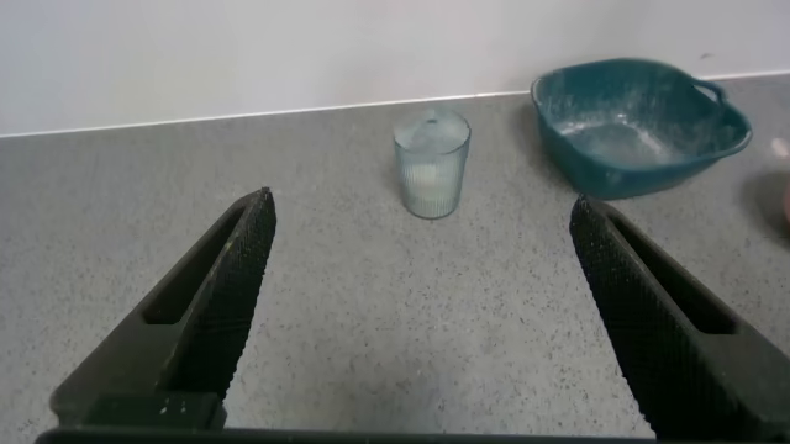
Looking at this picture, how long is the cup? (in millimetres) 128
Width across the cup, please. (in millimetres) 73
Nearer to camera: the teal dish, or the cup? cup
